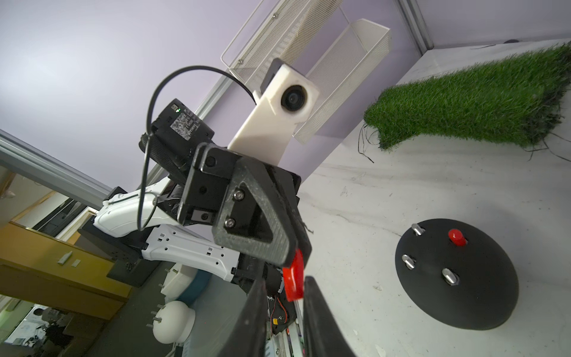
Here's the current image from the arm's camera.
In the pointing direction, the distance still to close between the jaws and the screw @ (229, 223) is 2.2 in.
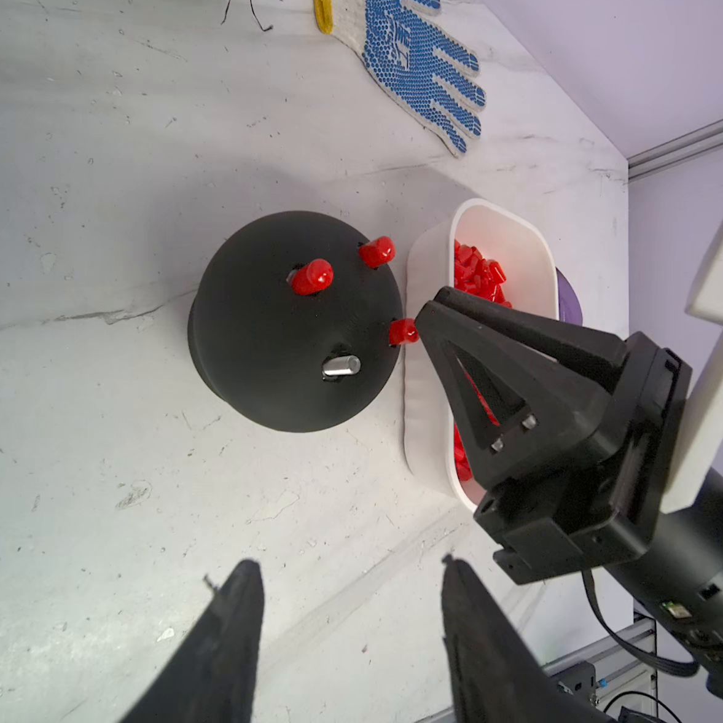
In the pointing direction, the distance still to close between the jaws and the white oblong plastic tray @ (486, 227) is 13.4 in.
